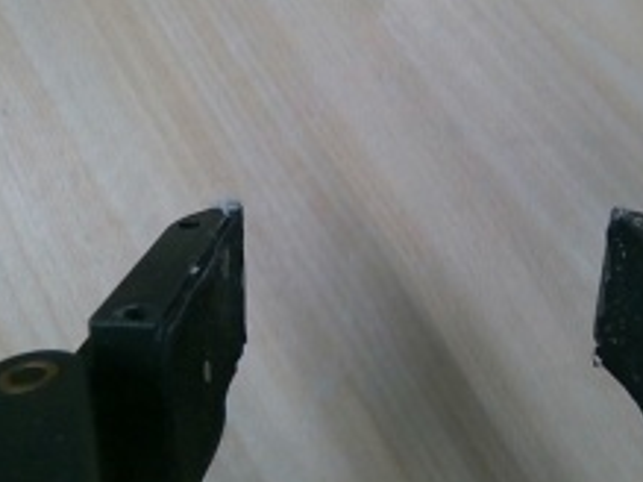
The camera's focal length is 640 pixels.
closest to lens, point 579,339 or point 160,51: point 579,339
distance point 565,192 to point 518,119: 0.02 m
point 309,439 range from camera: 0.14 m
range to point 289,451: 0.14 m
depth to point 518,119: 0.15 m
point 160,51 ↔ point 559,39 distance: 0.10 m
